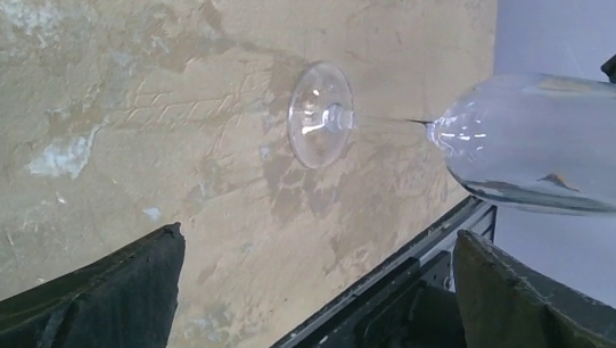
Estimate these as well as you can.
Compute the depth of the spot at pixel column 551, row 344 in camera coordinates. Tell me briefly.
Depth: 0.079 m.
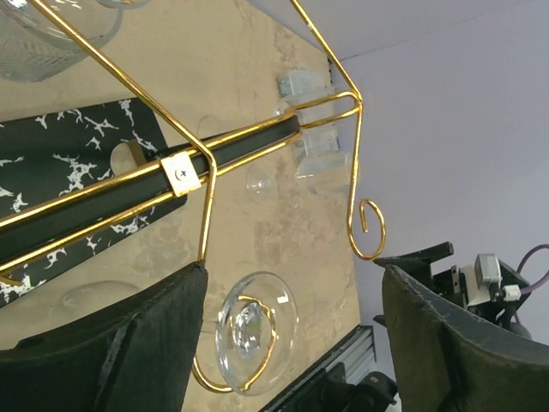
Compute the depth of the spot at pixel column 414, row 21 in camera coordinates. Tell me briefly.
Depth: 0.810 m.
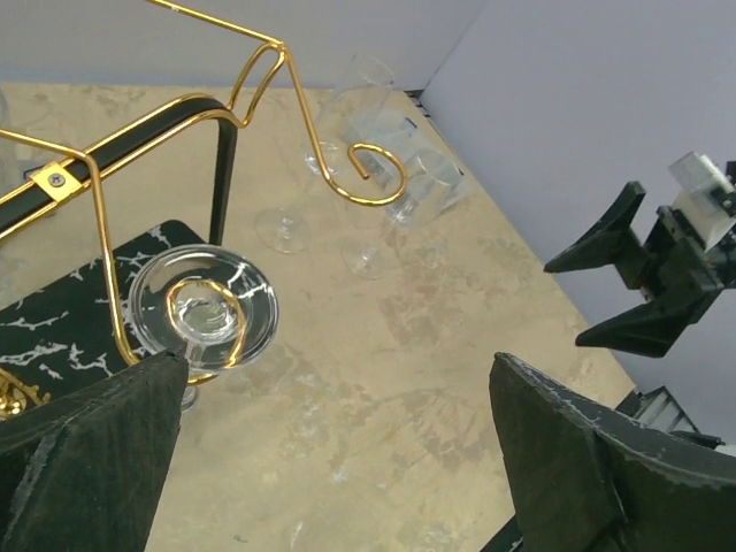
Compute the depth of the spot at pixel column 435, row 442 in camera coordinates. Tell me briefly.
Depth: 0.559 m.
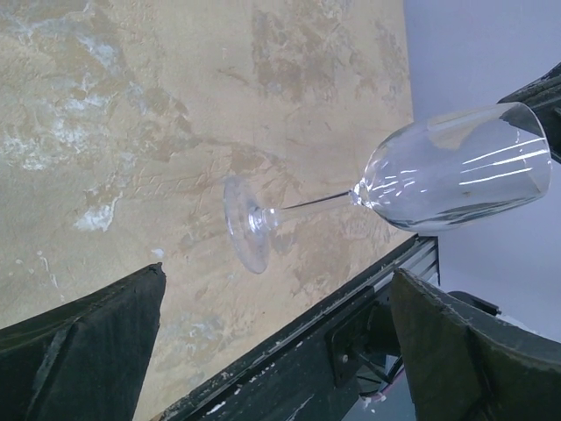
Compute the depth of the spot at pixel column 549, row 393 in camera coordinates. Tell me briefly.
Depth: 0.055 m.
